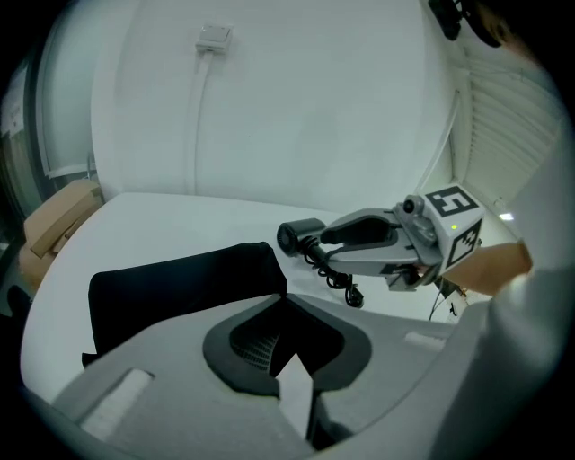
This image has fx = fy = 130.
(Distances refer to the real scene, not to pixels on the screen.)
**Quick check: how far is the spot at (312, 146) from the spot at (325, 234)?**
466mm

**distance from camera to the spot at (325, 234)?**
173mm

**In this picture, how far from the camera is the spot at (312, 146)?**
492mm

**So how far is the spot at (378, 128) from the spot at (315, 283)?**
787mm

